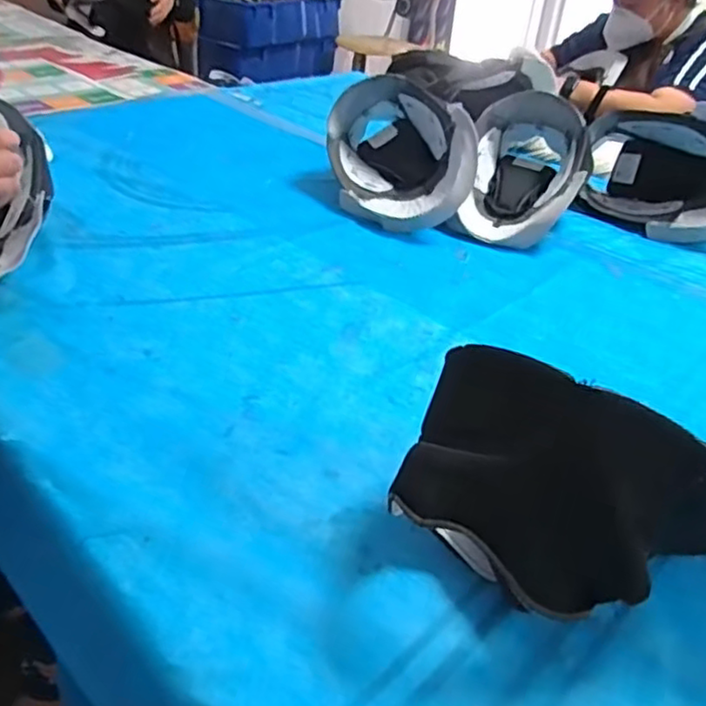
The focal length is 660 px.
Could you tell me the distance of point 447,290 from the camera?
76.4 centimetres

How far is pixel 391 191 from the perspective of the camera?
0.902m

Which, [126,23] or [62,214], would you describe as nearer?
[62,214]

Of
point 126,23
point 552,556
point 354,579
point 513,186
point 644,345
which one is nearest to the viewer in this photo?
point 552,556

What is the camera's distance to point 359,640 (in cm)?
40.2

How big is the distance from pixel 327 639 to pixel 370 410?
0.713 feet

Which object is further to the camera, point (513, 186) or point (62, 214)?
point (513, 186)

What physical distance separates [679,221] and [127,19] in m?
1.814

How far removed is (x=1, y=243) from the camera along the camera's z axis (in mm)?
698

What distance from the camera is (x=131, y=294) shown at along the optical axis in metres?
0.712

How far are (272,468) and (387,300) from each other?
28.4cm

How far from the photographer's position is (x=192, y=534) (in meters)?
0.458

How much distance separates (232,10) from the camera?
257.2 cm

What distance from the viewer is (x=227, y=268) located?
30.16 inches

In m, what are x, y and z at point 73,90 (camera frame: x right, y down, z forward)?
(-0.571, -0.538, 1.332)

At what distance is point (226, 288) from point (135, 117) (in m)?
0.632

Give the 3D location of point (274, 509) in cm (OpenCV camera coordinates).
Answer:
(-5.7, 11.3, 47.9)

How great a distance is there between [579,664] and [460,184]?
1.962ft

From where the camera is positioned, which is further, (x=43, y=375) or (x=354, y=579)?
(x=43, y=375)

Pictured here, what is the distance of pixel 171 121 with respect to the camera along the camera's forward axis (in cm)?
119.9

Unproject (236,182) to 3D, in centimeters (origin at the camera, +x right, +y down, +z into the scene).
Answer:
(-17.9, -26.2, 100.6)

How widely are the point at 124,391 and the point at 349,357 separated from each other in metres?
0.209

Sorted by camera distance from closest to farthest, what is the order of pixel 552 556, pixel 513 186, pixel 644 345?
pixel 552 556
pixel 644 345
pixel 513 186
